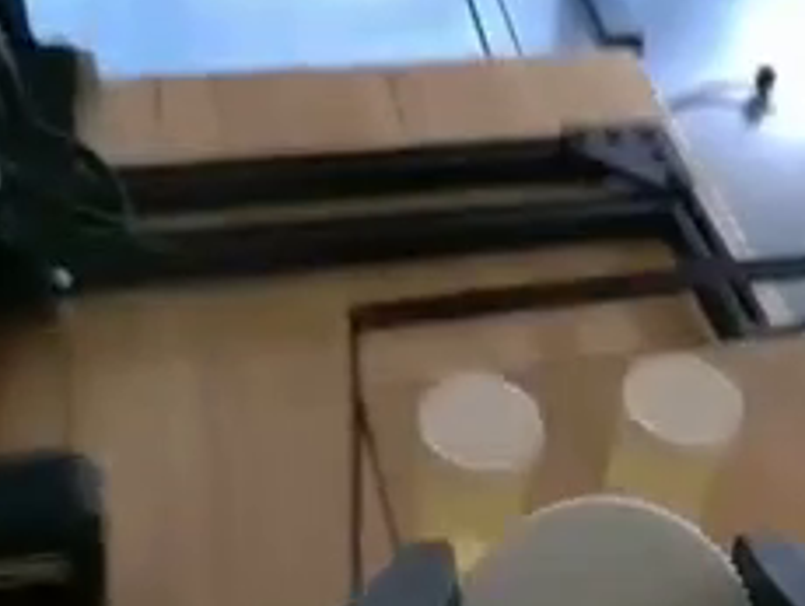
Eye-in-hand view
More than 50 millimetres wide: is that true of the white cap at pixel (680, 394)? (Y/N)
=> N.
